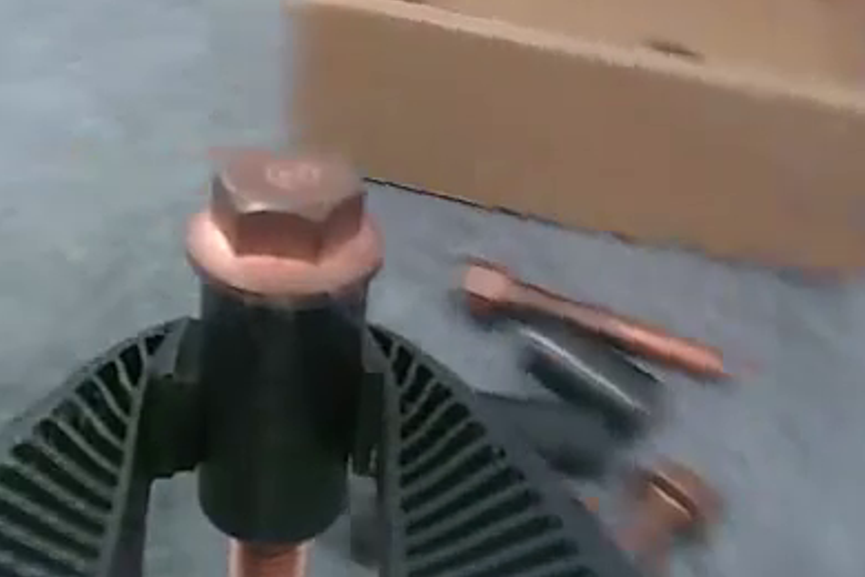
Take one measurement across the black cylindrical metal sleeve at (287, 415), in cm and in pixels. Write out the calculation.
Real size ≈ 1.8 cm
Edges: (205, 413), (356, 417)
Size in pixels = √((356 - 205)² + (417 - 413)²) = 151 px
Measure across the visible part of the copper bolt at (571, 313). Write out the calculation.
Real size ≈ 7.4 cm
Edges: (464, 283), (722, 356)
Size in pixels = √((722 - 464)² + (356 - 283)²) = 268 px
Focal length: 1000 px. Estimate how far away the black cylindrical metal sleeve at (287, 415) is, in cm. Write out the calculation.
Distance = focal length · real size / size in pixels = 1000 · 1.8 / 151 = 11.9 cm
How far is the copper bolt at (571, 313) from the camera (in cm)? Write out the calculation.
Distance = focal length · real size / size in pixels = 1000 · 7.4 / 268 = 27.6 cm
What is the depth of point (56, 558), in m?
0.08
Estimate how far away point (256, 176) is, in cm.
11.0
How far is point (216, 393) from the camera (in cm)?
11.7
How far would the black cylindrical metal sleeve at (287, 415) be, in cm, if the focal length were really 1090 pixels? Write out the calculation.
Distance = focal length · real size / size in pixels = 1090 · 1.8 / 151 = 13.0 cm
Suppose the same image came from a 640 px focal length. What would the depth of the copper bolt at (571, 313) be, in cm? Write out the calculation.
Distance = focal length · real size / size in pixels = 640 · 7.4 / 268 = 17.7 cm
